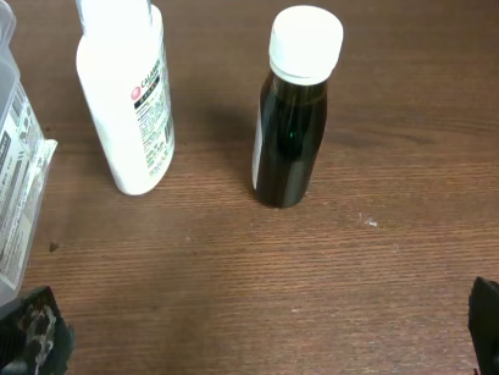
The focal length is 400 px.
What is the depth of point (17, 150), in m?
0.205
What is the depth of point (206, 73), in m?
0.311
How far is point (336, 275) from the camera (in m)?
0.217
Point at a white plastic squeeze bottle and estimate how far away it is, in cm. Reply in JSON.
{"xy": [122, 65], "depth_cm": 16.8}
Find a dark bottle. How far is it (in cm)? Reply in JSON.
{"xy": [306, 37], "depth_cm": 16.3}
